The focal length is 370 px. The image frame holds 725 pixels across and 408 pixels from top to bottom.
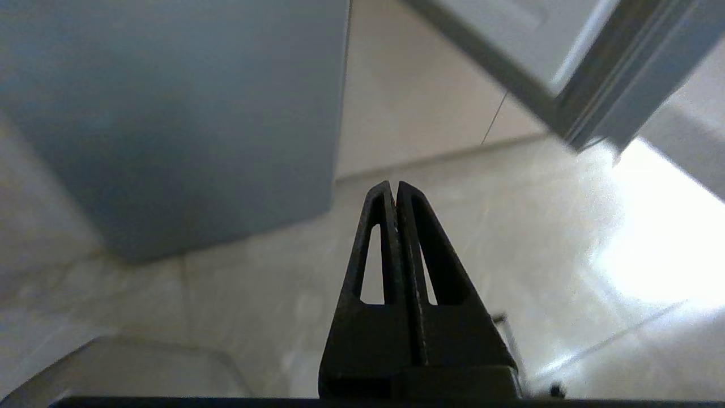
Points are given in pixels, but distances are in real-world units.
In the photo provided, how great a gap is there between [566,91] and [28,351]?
4.209 ft

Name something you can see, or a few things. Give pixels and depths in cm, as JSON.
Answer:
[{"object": "floor tiles", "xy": [481, 238], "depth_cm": 123.7}]

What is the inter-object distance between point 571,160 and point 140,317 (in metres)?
1.629

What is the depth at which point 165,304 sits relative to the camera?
1012 millimetres

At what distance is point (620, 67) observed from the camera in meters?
0.372

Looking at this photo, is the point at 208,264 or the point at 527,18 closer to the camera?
the point at 527,18

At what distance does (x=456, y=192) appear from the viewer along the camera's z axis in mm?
1346

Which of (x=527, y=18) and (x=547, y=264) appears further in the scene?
(x=547, y=264)

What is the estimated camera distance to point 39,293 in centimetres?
100.2

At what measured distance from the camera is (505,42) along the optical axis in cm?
45.8

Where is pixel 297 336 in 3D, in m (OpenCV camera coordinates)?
(-0.181, 0.357, 0.990)

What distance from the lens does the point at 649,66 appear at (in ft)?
1.204

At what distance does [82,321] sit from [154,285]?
18.5cm

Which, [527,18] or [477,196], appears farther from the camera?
[477,196]

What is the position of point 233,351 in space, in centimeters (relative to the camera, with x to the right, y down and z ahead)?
(-34.3, 38.3, 95.3)

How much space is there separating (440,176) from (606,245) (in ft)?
2.036

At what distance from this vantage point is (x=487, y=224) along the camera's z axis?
127.2cm

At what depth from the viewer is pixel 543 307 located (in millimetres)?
1105
